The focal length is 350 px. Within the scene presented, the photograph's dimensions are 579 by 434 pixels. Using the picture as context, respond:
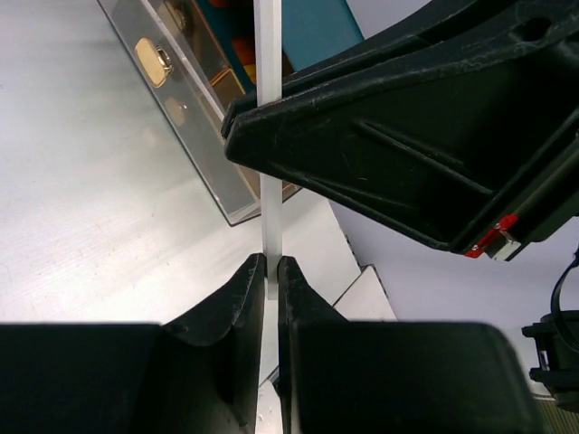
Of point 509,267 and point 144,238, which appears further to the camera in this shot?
point 509,267

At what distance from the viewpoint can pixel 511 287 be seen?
0.68 meters

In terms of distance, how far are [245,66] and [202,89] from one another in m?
0.07

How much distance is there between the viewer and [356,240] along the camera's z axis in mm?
828

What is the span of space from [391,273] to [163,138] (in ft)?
1.86

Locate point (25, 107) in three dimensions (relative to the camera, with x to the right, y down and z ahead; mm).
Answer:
(-293, -130, 393)

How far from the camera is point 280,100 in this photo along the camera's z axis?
9.6 cm

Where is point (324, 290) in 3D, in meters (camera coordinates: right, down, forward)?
(0.074, 0.132, 0.685)

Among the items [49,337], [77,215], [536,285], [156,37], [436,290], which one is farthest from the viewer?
[436,290]

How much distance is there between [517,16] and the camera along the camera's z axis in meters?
0.09

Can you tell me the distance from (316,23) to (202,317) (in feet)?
1.51

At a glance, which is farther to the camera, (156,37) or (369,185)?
(156,37)

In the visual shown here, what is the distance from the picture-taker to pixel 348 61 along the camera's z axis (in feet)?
0.33

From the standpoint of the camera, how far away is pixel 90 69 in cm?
45.9

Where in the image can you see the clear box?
(194,127)

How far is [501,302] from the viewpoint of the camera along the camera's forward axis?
0.70m

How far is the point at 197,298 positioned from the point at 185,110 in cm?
26.2

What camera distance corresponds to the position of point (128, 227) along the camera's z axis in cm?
44.1
